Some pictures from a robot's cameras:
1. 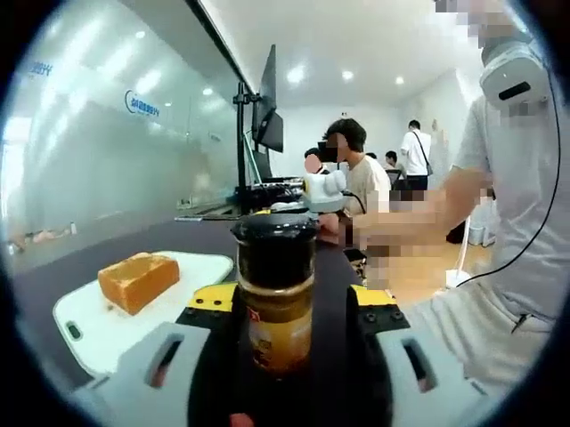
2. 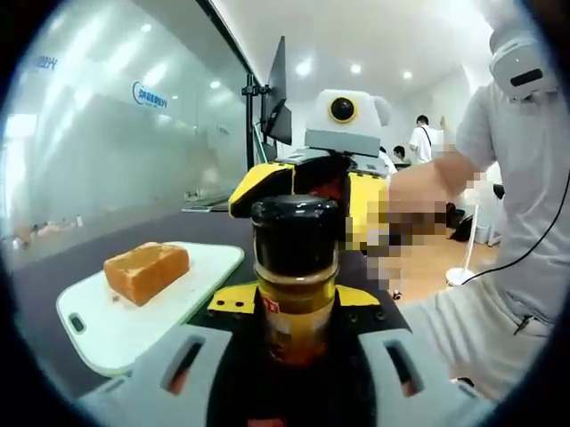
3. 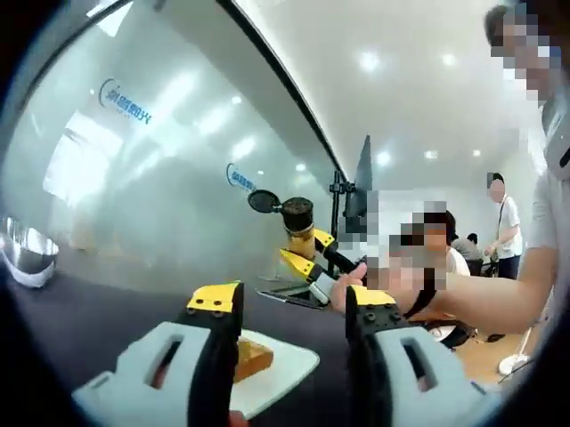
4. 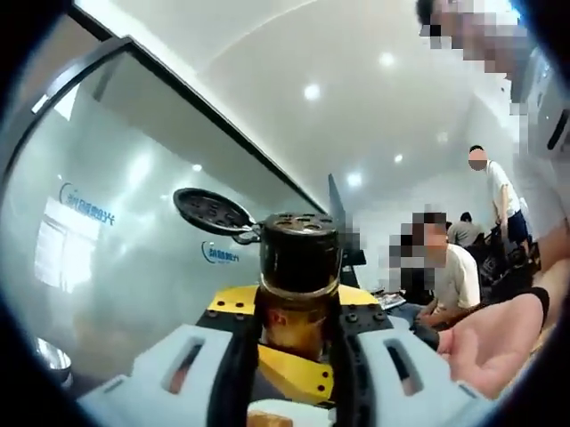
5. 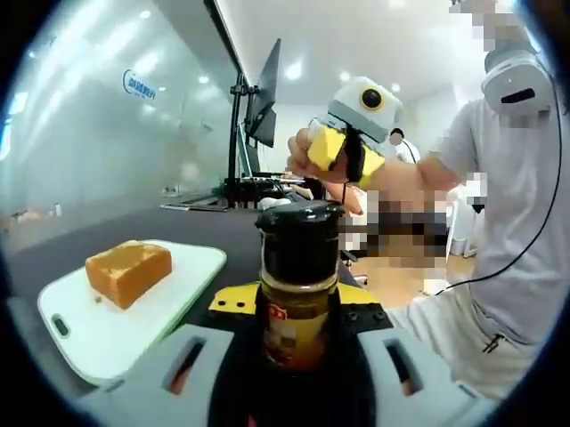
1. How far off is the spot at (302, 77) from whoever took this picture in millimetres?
2282 millimeters
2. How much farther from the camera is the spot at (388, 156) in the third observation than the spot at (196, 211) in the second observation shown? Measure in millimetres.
1522 millimeters
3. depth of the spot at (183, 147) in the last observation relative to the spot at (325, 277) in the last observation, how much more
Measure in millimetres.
922 millimeters
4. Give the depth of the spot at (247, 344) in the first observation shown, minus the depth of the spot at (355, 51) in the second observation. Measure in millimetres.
-1472 millimeters
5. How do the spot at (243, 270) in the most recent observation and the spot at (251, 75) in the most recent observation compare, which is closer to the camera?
The spot at (243, 270) in the most recent observation
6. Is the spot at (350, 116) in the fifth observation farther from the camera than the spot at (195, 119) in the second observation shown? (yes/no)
No
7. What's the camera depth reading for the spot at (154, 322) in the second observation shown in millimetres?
110 millimeters
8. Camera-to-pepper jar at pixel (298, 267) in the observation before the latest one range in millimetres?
73 millimeters
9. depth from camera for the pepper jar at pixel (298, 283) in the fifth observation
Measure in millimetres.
76 millimeters
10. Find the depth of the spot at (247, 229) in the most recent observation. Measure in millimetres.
447 millimeters
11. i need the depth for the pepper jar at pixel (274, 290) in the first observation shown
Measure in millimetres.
71 millimeters
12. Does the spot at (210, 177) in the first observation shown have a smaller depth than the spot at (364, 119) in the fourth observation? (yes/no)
Yes
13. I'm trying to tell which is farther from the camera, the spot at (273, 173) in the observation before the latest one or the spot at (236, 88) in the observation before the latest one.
The spot at (273, 173) in the observation before the latest one
